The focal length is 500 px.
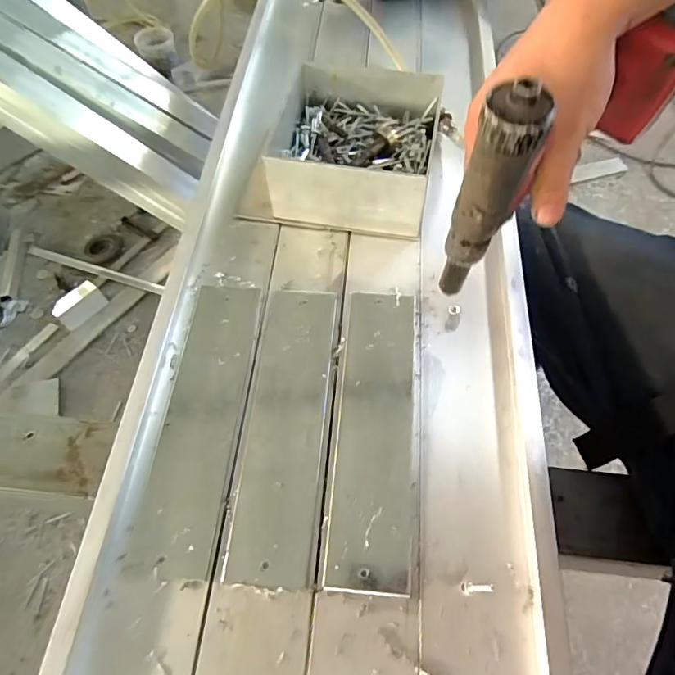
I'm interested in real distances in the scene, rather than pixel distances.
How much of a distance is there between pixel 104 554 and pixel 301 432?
163 millimetres

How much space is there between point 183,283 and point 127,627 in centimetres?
28.3

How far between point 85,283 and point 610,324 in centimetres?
103.6

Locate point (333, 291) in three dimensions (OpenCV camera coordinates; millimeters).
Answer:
(-3, -43, 464)

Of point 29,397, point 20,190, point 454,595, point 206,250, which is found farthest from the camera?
point 20,190

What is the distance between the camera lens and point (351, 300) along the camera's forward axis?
1.493ft

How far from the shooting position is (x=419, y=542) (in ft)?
1.151

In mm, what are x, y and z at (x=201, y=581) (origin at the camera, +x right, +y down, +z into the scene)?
(-94, 169, 343)

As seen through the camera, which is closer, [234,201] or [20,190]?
[234,201]

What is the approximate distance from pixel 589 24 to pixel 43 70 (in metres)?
1.041

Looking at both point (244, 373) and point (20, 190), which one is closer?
point (244, 373)

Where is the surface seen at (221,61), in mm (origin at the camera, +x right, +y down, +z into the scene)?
(-400, -954, 1710)

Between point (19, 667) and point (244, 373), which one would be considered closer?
point (244, 373)

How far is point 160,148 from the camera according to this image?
1.076 m

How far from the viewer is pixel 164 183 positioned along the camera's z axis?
105.1cm

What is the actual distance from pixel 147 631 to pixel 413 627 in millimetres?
176

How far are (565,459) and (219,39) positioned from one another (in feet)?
5.384

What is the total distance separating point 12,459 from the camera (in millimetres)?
491

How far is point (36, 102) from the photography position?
0.935 m

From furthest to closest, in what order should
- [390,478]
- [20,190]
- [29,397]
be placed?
[20,190] → [29,397] → [390,478]

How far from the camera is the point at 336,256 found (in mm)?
483

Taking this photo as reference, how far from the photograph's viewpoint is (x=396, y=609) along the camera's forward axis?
33.1 centimetres

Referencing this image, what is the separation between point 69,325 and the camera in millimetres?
1070
